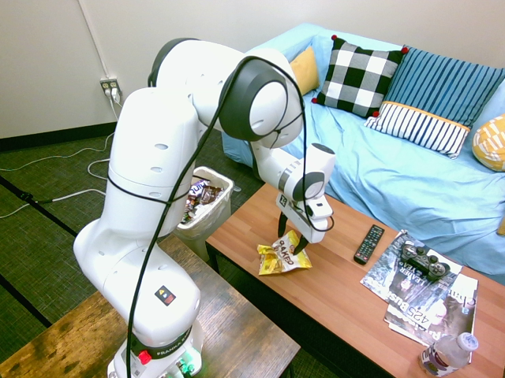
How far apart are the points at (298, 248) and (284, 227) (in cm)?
9.3
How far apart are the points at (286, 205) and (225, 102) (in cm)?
60.3
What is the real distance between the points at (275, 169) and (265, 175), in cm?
3.6
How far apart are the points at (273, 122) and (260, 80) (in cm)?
5.6
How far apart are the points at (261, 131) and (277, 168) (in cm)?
37.0
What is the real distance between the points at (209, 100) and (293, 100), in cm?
17.0
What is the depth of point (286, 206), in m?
0.94
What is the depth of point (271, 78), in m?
0.37
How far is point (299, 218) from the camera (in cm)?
89.1
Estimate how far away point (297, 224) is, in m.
0.90
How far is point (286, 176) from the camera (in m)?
0.74
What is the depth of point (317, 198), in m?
0.84
